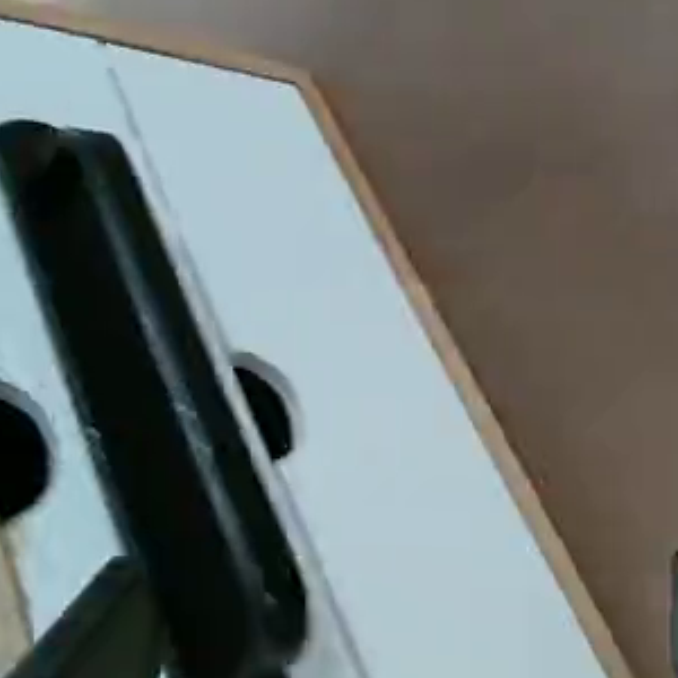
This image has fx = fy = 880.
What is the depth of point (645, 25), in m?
0.321
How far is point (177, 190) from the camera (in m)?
0.313
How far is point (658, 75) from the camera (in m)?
0.317
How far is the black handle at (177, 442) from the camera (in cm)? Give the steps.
Real size ≈ 4.2 cm
Opposite edges: (95, 471), (249, 418)
Apparent size = sqrt((249 - 95)^2 + (471 - 418)^2) = 163 px
Distance = focal length * real size / apparent size = 880 * 4.2 / 163 = 22.7 cm
